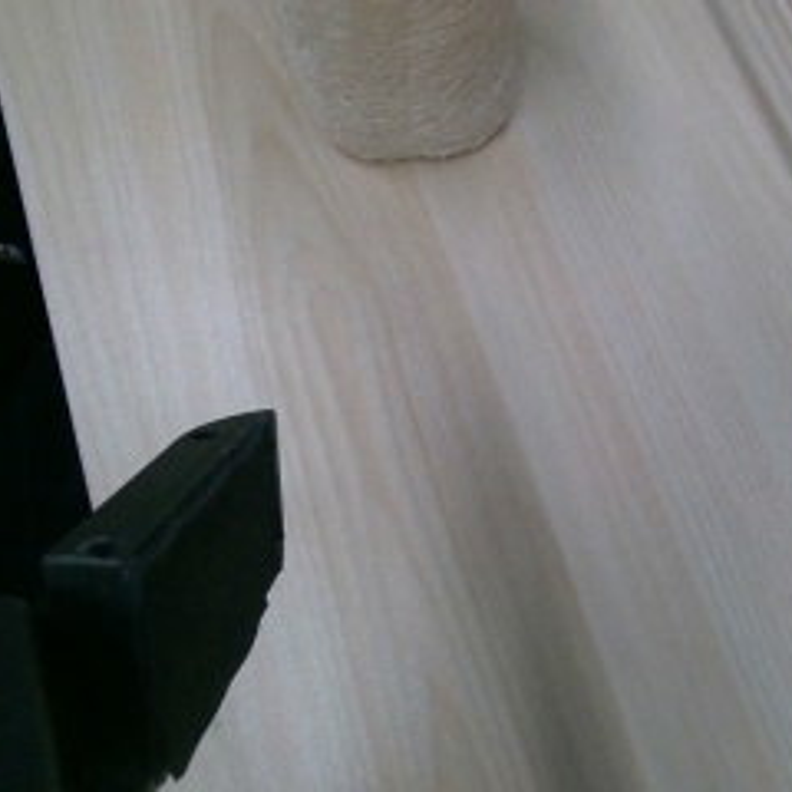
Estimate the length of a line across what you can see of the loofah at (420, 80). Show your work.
Physical size ≈ 5.7 cm
Edges: (298, 80), (516, 80)
Apparent size = 516 - 298 = 218 px
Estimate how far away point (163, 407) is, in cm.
18.5
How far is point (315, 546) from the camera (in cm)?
17.6
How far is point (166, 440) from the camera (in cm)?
18.2
